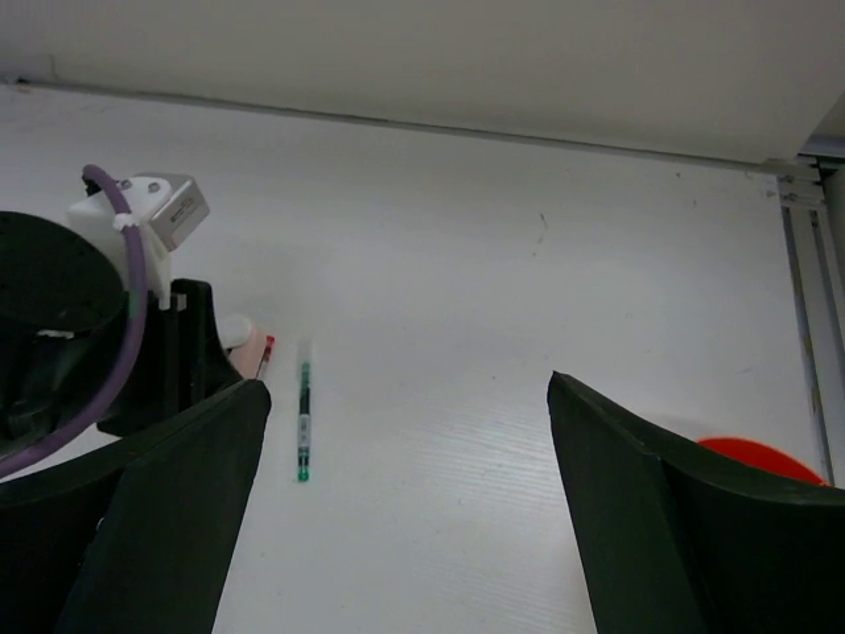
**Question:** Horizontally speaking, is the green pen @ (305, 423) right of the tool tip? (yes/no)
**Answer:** No

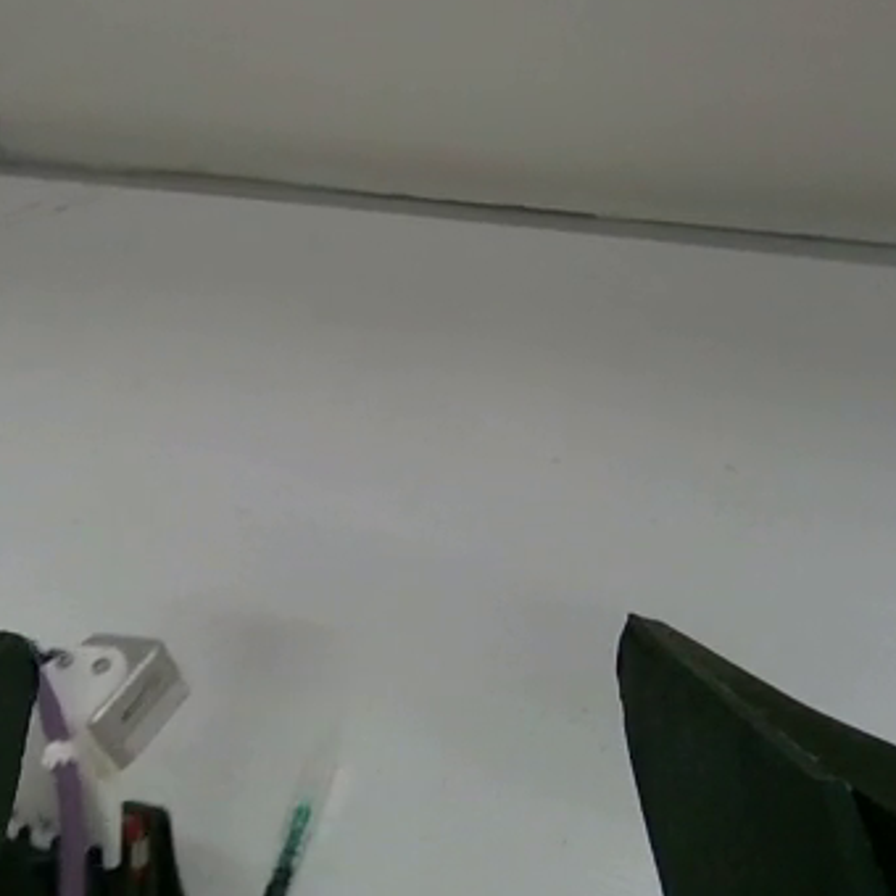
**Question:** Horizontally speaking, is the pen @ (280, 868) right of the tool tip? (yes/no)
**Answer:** No

